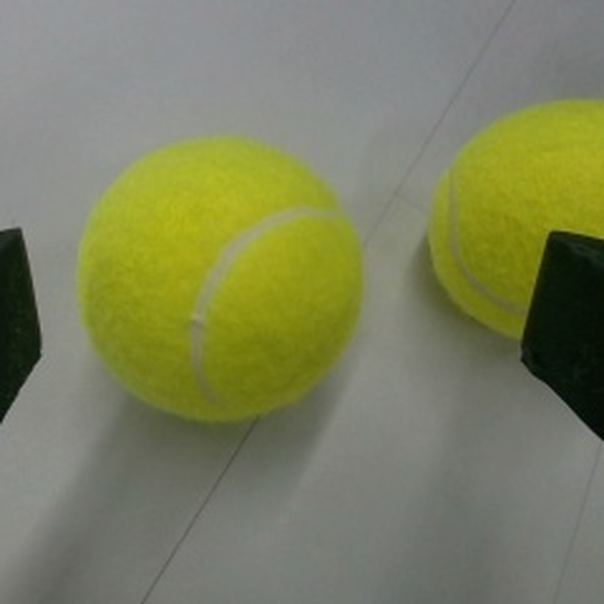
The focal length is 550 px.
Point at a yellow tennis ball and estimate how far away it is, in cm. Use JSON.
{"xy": [217, 278], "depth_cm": 10.1}
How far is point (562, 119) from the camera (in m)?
0.13
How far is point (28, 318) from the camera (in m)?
0.09
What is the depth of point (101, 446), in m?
0.14
